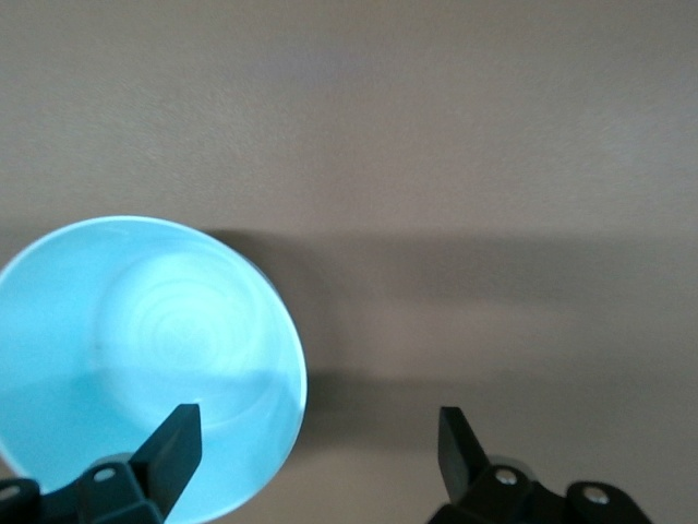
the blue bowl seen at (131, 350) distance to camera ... 19.2 centimeters
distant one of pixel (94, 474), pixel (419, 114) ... pixel (419, 114)
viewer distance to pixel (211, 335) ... 19.1 centimeters
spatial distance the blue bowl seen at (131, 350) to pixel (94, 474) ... 9.5 centimeters
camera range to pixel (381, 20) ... 17.6 centimeters
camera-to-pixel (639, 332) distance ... 19.5 centimeters
